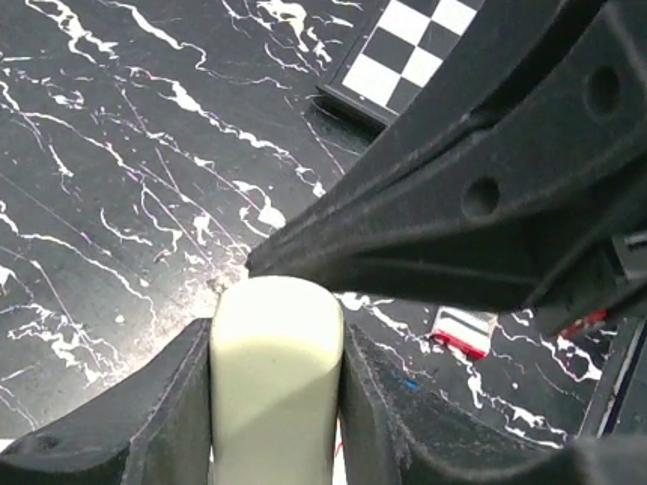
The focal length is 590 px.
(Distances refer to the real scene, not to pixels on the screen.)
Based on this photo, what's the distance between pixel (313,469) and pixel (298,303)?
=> Approx. 3.9 cm.
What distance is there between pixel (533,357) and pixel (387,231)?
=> Approx. 31.6 cm.
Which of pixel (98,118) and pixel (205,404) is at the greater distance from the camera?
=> Pixel (98,118).
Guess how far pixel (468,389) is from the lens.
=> Approx. 39.4 cm.
